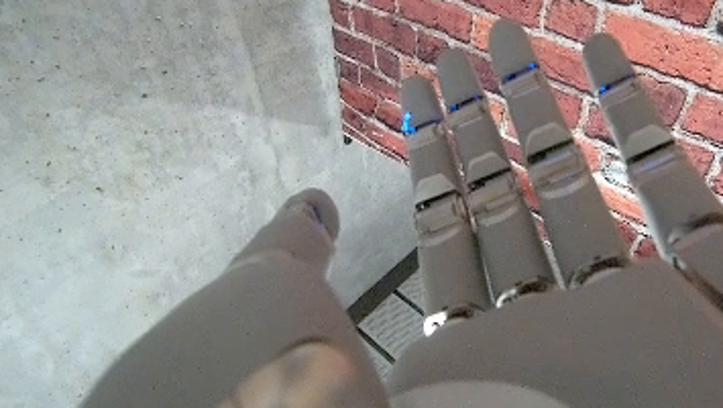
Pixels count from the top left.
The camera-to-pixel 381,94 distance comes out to 1082 mm.
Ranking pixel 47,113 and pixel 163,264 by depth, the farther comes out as pixel 163,264.
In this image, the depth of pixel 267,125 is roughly 1191 mm.
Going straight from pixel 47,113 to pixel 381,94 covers 601 mm.
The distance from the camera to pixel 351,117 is 1231 mm.
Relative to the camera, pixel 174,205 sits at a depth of 1141 mm.
